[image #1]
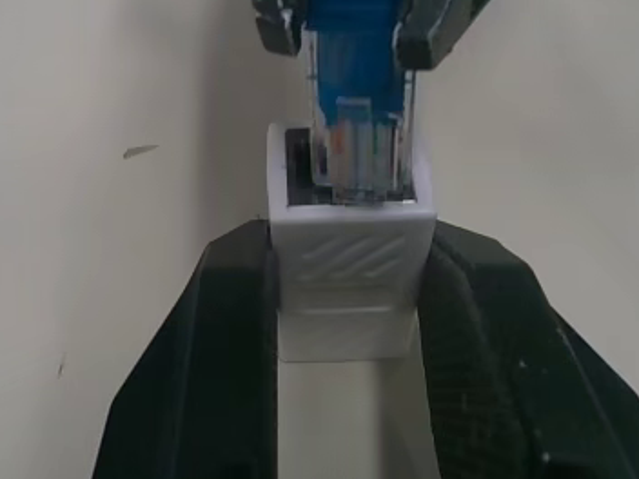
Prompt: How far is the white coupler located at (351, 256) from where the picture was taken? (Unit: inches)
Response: 3.5 inches

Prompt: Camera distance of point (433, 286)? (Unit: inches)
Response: 3.4 inches

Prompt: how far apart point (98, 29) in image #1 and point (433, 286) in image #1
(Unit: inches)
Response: 4.8 inches

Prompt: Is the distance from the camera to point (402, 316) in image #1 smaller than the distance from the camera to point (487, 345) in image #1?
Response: Nope

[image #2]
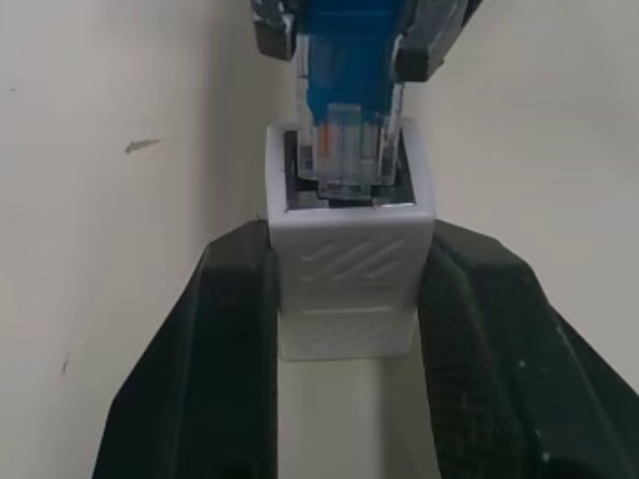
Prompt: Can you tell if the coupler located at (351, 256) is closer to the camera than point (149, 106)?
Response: Yep

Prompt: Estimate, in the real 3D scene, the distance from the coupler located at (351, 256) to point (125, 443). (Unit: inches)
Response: 1.5 inches

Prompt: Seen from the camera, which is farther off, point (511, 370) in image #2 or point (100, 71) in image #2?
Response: Point (100, 71) in image #2

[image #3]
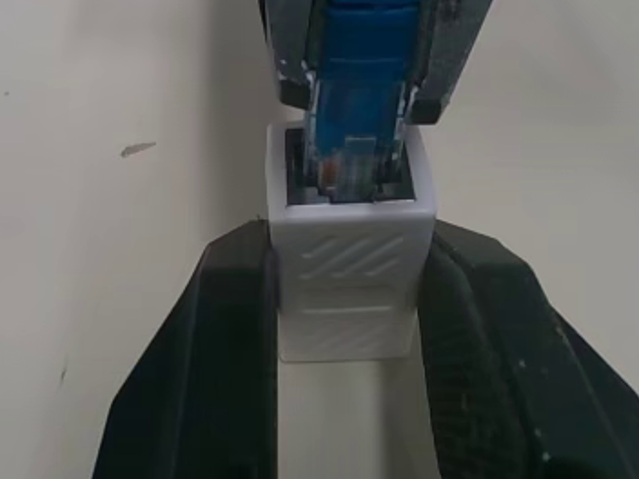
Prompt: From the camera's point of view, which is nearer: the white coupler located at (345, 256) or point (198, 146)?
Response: The white coupler located at (345, 256)

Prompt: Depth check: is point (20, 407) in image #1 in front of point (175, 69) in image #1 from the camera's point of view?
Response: Yep

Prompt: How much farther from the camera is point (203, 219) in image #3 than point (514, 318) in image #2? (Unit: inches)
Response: 2.3 inches

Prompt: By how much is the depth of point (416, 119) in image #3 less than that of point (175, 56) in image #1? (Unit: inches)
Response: 3.4 inches

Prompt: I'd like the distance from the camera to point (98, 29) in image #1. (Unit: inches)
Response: 6.7 inches

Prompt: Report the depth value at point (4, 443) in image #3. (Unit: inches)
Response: 4.3 inches

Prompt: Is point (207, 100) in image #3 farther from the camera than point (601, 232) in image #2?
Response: Yep

